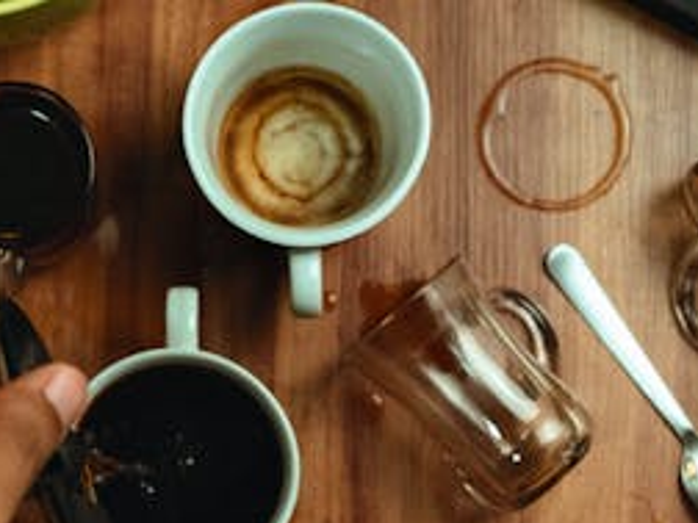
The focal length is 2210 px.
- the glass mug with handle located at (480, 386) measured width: 6 cm
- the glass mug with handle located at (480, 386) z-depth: 84 cm
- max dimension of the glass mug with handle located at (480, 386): 9 cm
